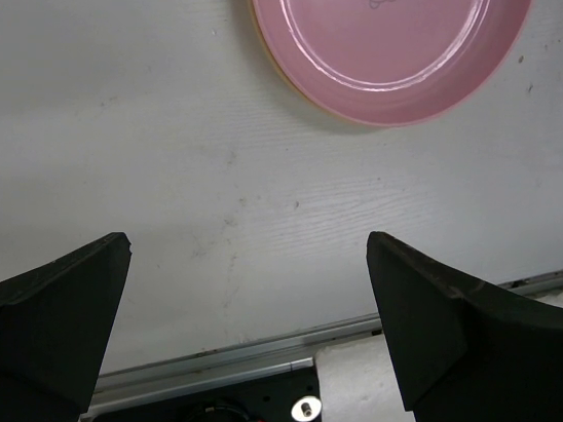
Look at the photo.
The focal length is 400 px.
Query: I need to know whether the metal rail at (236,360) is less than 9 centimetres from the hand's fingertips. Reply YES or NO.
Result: NO
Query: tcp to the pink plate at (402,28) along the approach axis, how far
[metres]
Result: 0.191 metres
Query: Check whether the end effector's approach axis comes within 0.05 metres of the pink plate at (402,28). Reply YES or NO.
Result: NO
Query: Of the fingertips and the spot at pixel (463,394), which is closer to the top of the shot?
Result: the fingertips
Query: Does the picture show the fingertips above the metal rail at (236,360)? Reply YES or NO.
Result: YES
